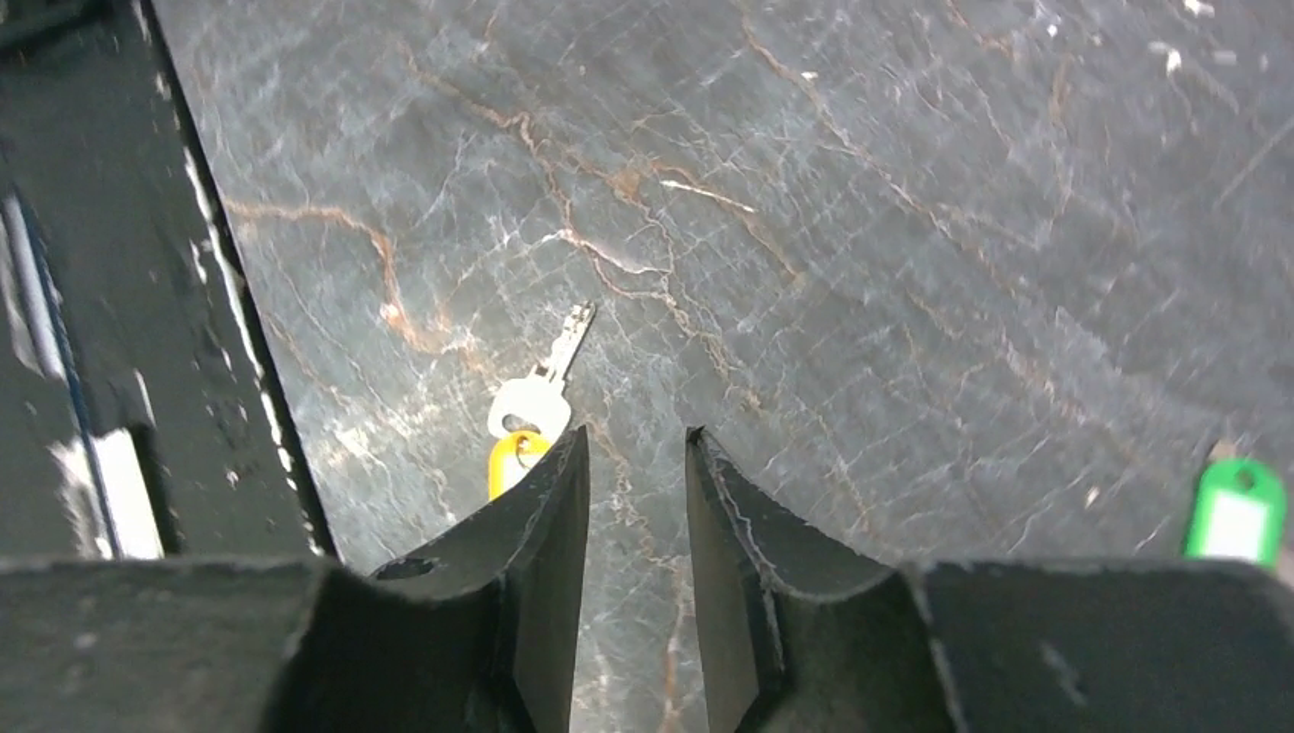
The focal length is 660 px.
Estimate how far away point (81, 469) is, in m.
0.214
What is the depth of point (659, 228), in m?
0.226
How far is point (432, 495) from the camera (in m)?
0.211
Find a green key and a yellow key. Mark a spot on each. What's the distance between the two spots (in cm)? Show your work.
Green key: pixel (1238, 523), depth ≈ 19.6 cm
Yellow key: pixel (519, 451), depth ≈ 20.7 cm
Difference across the image ≈ 21.8 cm
Depth difference = 20.7 − 19.6 = 1.1 cm
Distance = √(difference across the image² + depth difference²) = √(21.8² + 1.1²) = 21.8 cm
